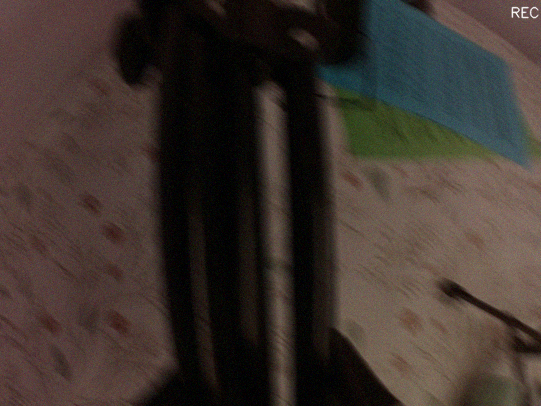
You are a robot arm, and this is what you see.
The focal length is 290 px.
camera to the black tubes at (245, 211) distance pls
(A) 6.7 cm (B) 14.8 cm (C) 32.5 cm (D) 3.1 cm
A
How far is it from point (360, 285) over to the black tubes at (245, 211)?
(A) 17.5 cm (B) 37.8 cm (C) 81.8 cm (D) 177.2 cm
A
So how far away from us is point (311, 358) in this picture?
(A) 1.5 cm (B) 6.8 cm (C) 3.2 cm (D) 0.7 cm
B
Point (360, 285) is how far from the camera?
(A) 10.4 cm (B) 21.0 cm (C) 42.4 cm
B
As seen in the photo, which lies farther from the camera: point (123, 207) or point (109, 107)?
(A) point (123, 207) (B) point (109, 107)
B
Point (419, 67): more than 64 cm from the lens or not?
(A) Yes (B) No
B
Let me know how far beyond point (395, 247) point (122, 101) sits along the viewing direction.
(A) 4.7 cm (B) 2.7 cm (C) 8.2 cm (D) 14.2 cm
A
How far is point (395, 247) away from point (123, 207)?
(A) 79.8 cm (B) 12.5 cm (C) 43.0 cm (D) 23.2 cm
D
